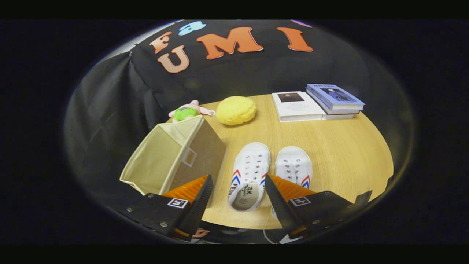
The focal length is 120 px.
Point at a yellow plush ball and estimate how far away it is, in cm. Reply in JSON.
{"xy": [236, 107], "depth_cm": 38.9}
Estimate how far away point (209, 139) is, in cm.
26.4
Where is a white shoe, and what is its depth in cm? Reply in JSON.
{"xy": [294, 165], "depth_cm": 21.2}
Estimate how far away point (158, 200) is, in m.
0.065
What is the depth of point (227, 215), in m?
0.207
